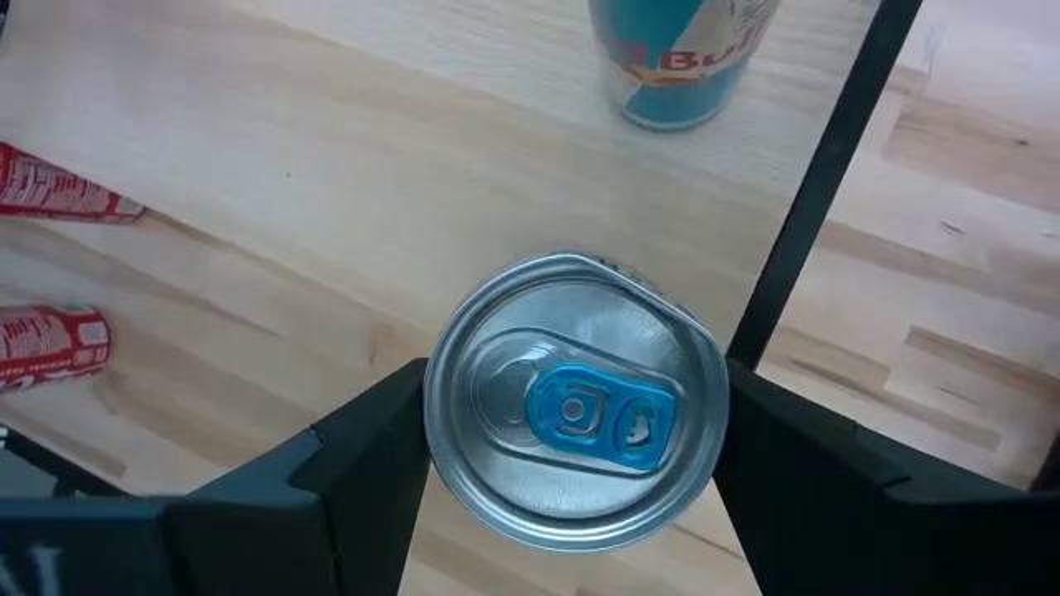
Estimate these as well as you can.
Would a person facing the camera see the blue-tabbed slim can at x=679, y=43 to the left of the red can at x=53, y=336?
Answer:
yes
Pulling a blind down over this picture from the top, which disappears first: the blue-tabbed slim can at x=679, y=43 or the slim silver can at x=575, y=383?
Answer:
the blue-tabbed slim can
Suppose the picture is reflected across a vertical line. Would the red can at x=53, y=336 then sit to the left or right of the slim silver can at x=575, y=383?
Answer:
right
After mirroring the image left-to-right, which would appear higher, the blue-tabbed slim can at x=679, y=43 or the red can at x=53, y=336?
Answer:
the blue-tabbed slim can
